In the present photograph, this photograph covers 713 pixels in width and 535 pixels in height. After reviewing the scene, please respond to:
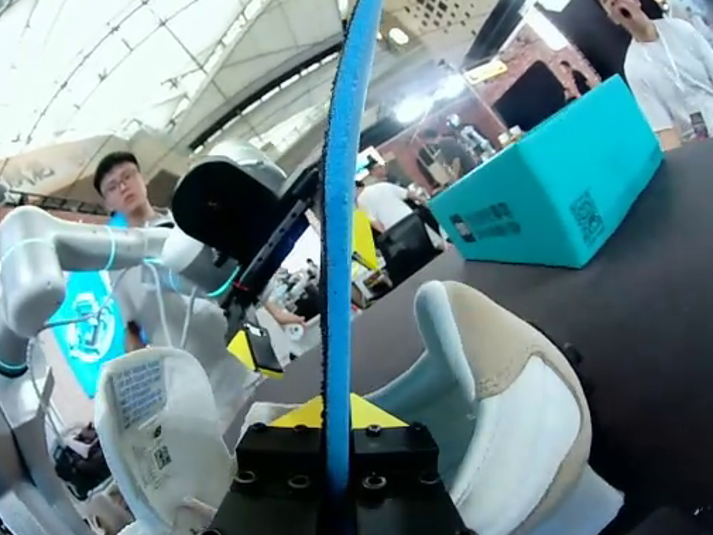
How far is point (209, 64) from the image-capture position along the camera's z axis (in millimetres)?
4004

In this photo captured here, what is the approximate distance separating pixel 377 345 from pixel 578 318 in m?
0.341

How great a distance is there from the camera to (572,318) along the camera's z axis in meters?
0.194

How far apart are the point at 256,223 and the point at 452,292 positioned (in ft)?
0.567

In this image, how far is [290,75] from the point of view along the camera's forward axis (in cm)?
530.0

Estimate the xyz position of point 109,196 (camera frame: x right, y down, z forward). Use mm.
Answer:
(-829, -261, 731)

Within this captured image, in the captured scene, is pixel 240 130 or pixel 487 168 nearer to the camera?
pixel 487 168

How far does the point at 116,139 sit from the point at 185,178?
223.53 inches

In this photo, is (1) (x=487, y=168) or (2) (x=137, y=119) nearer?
(1) (x=487, y=168)

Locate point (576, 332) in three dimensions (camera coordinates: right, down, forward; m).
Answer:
(0.169, 0.045, 0.177)

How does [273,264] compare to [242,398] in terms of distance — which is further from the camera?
[242,398]

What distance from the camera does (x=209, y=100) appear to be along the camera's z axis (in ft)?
15.413

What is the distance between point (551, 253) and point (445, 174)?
666.7 cm

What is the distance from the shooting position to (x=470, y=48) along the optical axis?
4.799 meters

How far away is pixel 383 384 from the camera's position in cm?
33.4

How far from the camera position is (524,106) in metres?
4.716

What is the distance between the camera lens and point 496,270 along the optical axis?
1.369ft

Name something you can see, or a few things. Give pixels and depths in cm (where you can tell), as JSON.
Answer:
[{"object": "insole", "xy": [340, 196], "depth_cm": 6.5}, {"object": "shoe", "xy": [503, 408]}, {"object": "lifted tongue", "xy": [148, 428]}]
